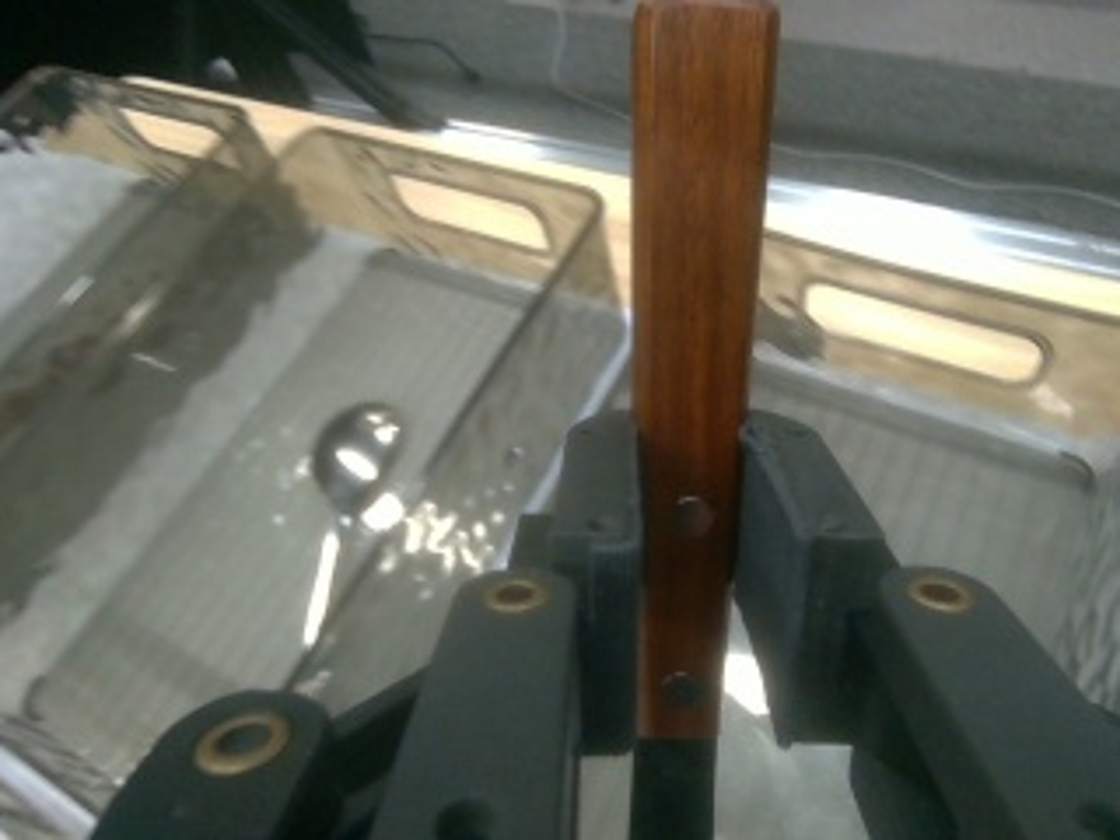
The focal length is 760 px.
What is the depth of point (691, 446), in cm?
8.6
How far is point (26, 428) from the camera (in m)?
0.302
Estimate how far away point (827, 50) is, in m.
1.468
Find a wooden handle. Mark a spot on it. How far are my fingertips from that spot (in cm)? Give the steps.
Where the fingertips would meet: pixel (678, 464), depth ≈ 11.2 cm
Wooden handle: pixel (705, 40), depth ≈ 7.4 cm
Ahead = object depth − fingertip depth = 7.4 − 11.2 = -3.8 cm
Right of the fingertips ≈ 0.0 cm
Down from the fingertips ≈ -4.4 cm
Straight-line distance = √(ahead² + right² + down²) = √((-3.8)² + 0.0² + (-4.4)²) = 5.8 cm
